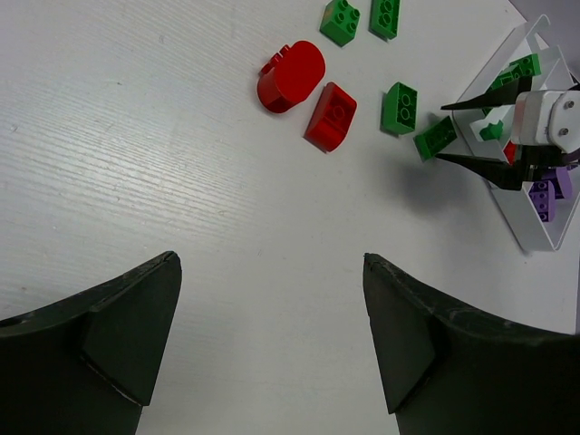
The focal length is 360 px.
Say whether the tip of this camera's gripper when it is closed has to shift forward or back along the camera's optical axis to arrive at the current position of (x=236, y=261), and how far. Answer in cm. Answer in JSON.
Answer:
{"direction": "forward", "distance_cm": 15.2}

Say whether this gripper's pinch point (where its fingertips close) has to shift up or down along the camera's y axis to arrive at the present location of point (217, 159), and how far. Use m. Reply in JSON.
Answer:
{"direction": "up", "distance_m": 0.068}

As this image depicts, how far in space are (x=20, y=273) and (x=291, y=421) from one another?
0.819 feet

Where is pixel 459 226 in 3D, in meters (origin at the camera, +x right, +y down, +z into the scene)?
(0.231, 0.007, 0.464)

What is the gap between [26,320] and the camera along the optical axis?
0.078m

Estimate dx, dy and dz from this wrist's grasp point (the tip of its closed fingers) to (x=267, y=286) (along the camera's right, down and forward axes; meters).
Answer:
(-0.008, 0.042, 0.166)

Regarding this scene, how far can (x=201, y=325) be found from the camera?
0.284 metres

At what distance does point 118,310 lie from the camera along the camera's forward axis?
9.4 cm

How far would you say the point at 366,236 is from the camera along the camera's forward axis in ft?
1.241

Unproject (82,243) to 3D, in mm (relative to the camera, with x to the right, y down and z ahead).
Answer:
(-139, 15, 244)

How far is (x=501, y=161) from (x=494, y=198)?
0.586 ft

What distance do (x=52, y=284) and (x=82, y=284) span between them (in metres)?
0.018

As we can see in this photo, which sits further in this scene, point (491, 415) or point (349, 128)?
point (349, 128)

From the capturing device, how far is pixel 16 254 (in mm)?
225

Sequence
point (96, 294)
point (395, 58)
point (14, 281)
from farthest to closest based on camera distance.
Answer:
point (395, 58), point (14, 281), point (96, 294)

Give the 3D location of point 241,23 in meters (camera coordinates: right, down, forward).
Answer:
(-0.037, -0.176, 0.314)

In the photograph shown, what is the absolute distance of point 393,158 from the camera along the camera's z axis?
1.333ft

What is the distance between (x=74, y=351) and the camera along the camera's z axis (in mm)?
75

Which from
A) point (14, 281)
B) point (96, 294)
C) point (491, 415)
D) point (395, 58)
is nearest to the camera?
point (491, 415)

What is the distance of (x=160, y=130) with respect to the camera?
0.275m

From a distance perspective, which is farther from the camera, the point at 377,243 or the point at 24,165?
the point at 377,243

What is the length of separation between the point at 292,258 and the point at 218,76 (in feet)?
0.565

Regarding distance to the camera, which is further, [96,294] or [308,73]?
[308,73]

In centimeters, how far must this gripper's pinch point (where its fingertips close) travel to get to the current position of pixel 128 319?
6.4

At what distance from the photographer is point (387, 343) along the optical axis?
0.371 feet

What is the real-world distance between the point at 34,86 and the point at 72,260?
0.389 ft

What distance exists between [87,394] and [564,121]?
0.339m
